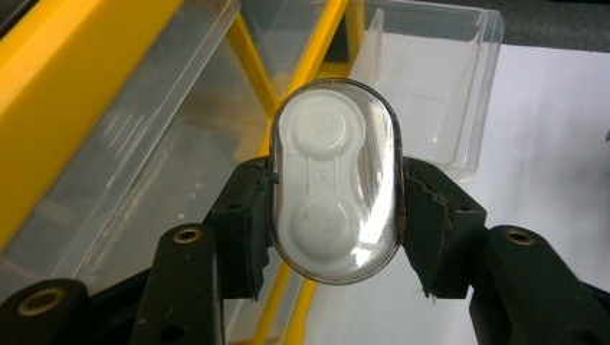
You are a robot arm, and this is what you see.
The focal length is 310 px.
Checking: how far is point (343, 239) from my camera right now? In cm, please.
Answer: 7.9cm
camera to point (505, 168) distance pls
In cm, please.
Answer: 34.6cm
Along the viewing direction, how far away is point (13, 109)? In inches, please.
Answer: 2.4in
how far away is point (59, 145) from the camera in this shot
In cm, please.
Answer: 7.0cm
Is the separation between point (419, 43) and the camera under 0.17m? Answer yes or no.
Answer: no
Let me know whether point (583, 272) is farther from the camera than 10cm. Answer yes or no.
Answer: yes
